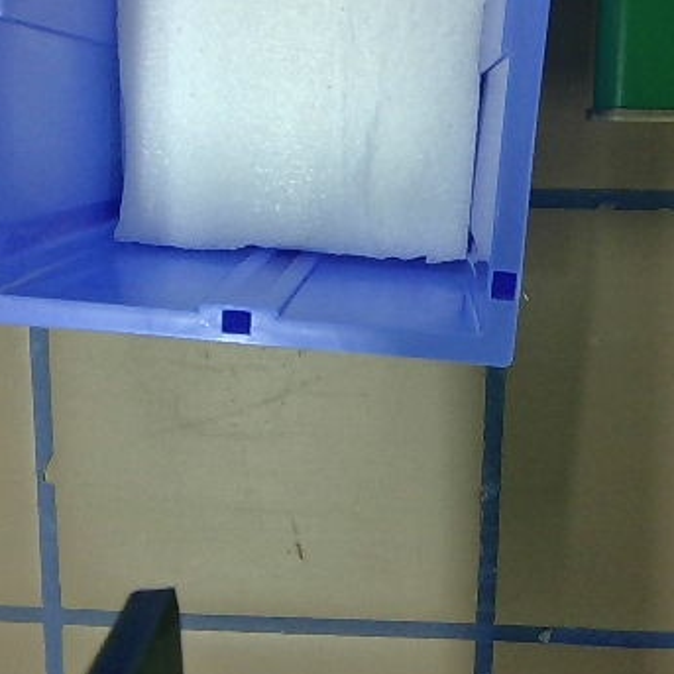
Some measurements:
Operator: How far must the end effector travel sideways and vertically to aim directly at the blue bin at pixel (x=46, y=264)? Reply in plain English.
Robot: The planar move that aligns the end effector with the blue bin is 14.8 centimeters left and 4.1 centimeters up.
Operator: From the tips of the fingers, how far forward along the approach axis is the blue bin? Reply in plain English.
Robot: To be level with the blue bin, the gripper must still advance 20.9 centimeters.
